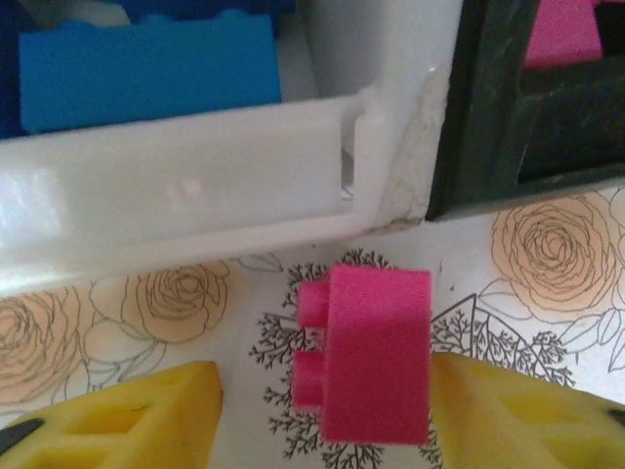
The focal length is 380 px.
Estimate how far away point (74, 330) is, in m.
0.095
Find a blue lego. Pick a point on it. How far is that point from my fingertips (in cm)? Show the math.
Where the fingertips would meet: at (323, 374), depth ~ 9.4 cm
Blue lego: at (88, 75), depth ~ 7.0 cm
Ahead = object depth - fingertip depth = 7.0 - 9.4 = -2.4 cm
Right of the fingertips ~ -4.4 cm
Down from the fingertips ~ -6.4 cm
Straight-line distance = sqrt(ahead**2 + right**2 + down**2) = sqrt((-2.4)**2 + (-4.4)**2 + (-6.4)**2) = 8.1 cm
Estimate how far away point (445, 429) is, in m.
0.082
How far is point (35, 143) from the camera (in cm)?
5.5
